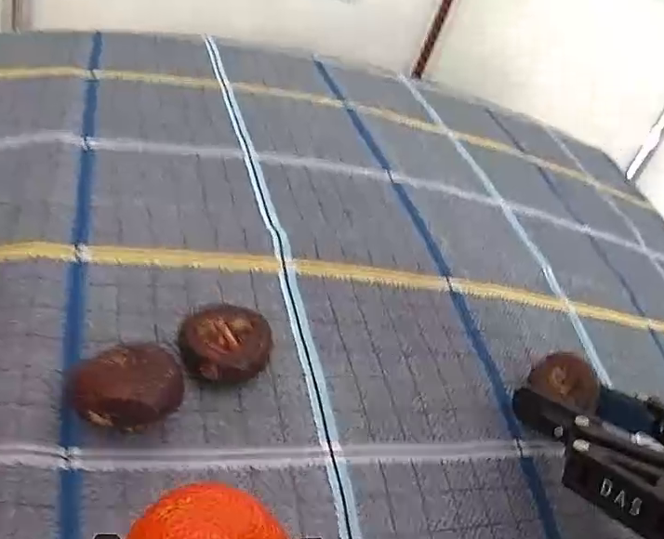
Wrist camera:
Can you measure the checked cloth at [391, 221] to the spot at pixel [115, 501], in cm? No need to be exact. around 25cm
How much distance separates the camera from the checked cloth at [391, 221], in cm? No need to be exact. around 37cm
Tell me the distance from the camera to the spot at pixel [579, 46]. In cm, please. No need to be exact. around 74cm
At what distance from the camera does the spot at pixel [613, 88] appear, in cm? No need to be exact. around 80cm
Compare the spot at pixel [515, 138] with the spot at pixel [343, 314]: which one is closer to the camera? the spot at pixel [343, 314]
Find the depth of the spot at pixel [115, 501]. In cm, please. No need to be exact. around 17cm
